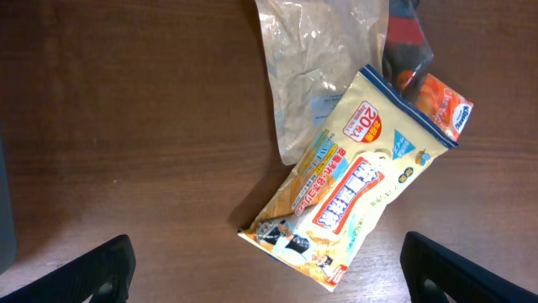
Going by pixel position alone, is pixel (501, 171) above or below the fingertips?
In the image, pixel (501, 171) is above the fingertips.
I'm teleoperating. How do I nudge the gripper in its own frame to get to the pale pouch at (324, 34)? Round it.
It needs 0.06 meters right, 0.06 meters up and 0.24 meters forward.
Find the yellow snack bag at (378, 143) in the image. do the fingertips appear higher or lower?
The fingertips are lower in the image.
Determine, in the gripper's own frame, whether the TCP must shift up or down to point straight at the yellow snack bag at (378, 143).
To aim directly at the yellow snack bag at (378, 143), the end effector must shift, in its own frame, down.
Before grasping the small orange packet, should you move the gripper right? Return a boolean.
True
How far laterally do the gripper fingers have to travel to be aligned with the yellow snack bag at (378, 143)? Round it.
My estimate is 0.11 meters right.
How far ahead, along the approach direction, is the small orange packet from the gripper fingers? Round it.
Approx. 0.23 meters.
